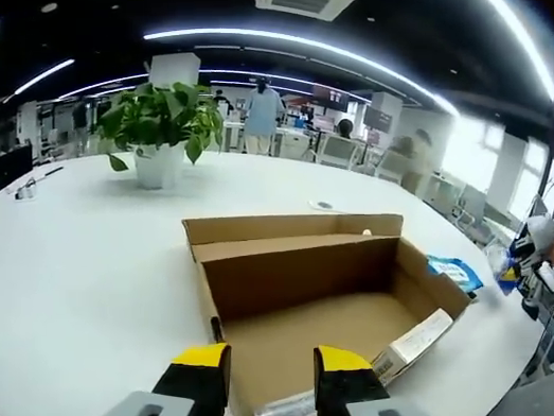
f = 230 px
Prompt: In this picture, how far from the camera is pixel <424, 288> in mm?
Response: The depth is 257 mm.

Prompt: Report the depth value at pixel <135, 250>. (Unit: mm)
Response: 308 mm, roughly.

Prompt: Tell me the distance between pixel <142, 334> and pixel <424, 288>. (Unit: mm)
Response: The distance is about 373 mm.

Prompt: What's the distance from my viewpoint to pixel <399, 210> in mm?
Response: The depth is 737 mm.

Prompt: Order pixel <343, 71> and pixel <142, 334> by distance to the camera: which is closest?
Response: Pixel <142, 334> is nearer.

Prompt: camera to pixel <446, 293> distance pls
(Unit: mm)
Response: The depth is 223 mm.

Prompt: Give the depth of pixel <112, 331> relative to the camera. (Unit: mm)
Response: I'd say 172 mm.

